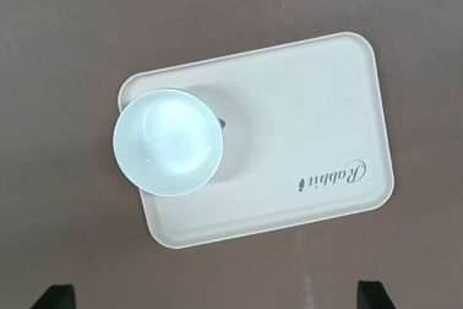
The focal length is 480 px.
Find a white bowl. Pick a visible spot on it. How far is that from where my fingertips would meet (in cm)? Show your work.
Where the fingertips would meet: pixel (219, 291), depth ≈ 16.4 cm
White bowl: pixel (167, 142), depth ≈ 55.7 cm
Forward = object depth - fingertip depth = 55.7 - 16.4 = 39.3 cm
Right of the fingertips ≈ -8.5 cm
Down from the fingertips ≈ -2.6 cm
Straight-line distance = √(forward² + right² + down²) = √(39.3² + (-8.5)² + (-2.6)²) = 40.3 cm
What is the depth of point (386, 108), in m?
0.573
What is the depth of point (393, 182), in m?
0.584
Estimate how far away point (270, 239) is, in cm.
59.4
